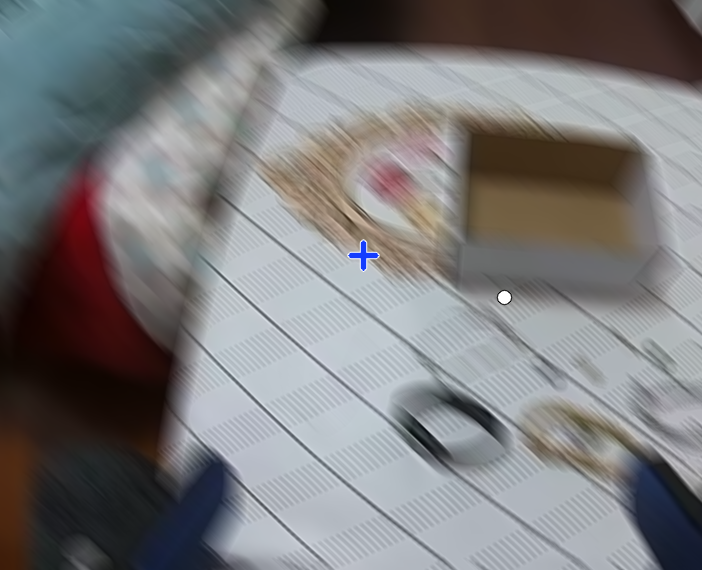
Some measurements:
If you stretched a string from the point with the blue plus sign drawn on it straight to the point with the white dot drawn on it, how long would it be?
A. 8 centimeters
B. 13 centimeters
B.
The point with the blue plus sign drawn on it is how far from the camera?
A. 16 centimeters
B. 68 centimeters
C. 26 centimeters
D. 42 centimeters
D.
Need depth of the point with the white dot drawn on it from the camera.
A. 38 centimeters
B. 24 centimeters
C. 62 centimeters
A.
